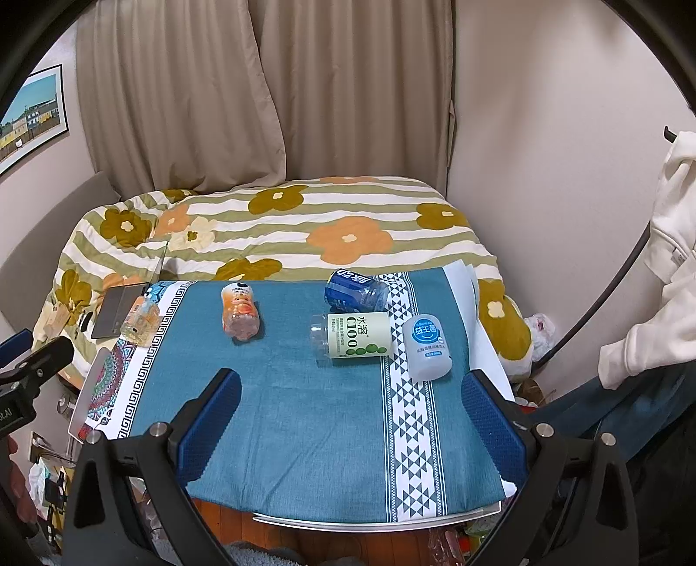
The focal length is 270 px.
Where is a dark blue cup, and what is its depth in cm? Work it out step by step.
Position in the image: (355, 291)
Edge pixels: (325, 290), (388, 295)
Span in the image = √((388 − 325)² + (295 − 290)²) = 63 px
Physical span ≈ 9.7 cm
Distance = focal length × physical span ÷ span in the image = 270 × 9.7 ÷ 63 = 41.6 cm
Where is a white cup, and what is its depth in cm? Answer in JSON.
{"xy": [426, 348], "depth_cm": 32.2}
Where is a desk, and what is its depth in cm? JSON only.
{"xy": [305, 436], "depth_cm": 30.2}
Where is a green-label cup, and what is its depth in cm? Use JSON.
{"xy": [355, 336], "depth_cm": 34.5}
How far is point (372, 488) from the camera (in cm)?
25.2
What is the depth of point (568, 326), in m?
0.597
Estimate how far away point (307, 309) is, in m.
0.451
